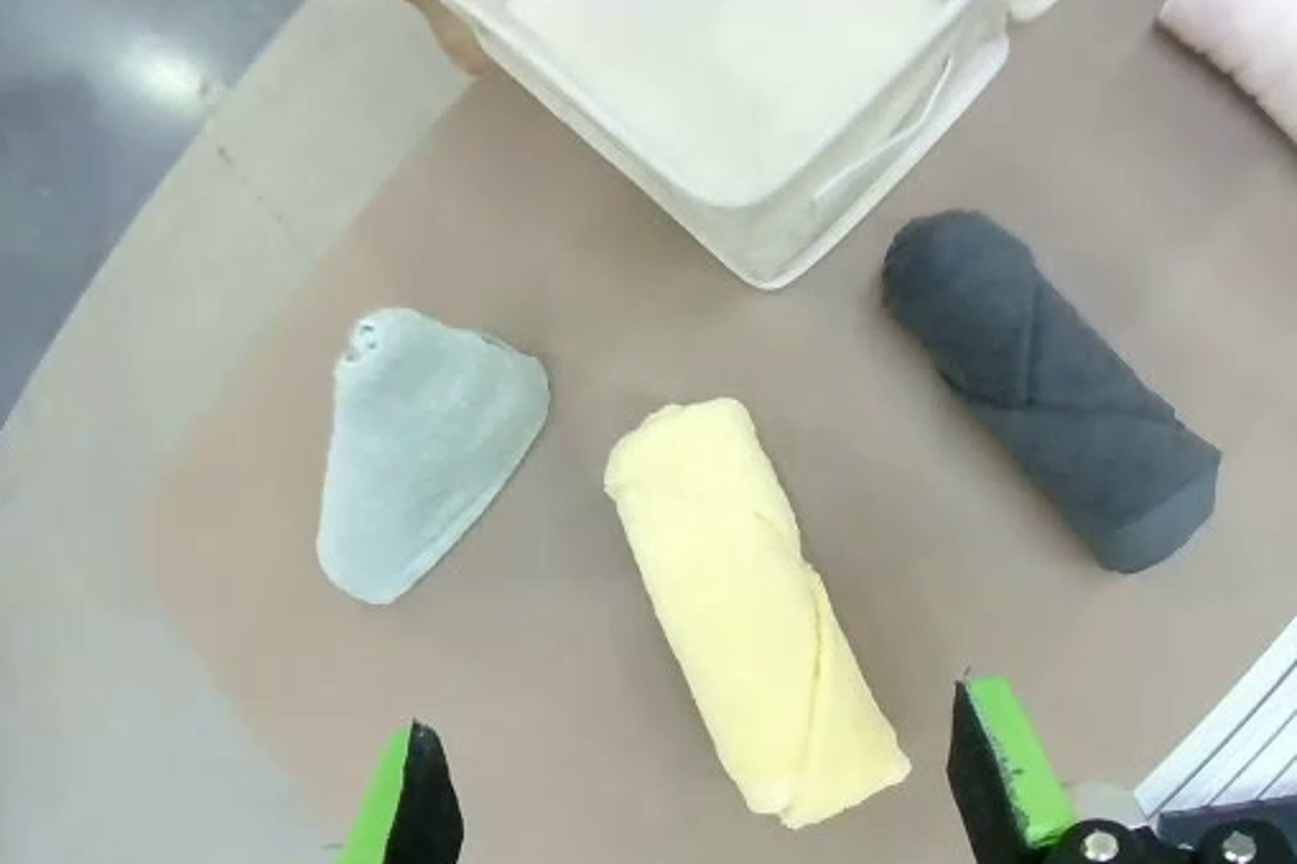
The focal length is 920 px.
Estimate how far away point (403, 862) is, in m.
0.113
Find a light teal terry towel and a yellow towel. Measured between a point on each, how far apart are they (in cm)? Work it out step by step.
Light teal terry towel: pixel (437, 406), depth ≈ 40.5 cm
Yellow towel: pixel (803, 742), depth ≈ 43.5 cm
Offset in the image plane ≈ 23.8 cm
Depth offset = 43.5 - 40.5 = 3.0 cm
Straight-line distance = sqrt(offset in the image plane^2 + depth offset^2) = sqrt(23.8^2 + 3.0^2) = 24.0 cm
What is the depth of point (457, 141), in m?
0.571
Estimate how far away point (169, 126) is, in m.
1.760
